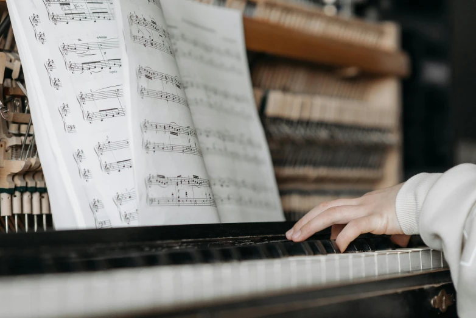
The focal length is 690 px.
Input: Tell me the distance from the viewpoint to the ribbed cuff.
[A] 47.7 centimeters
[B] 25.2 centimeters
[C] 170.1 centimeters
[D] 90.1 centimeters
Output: [D]
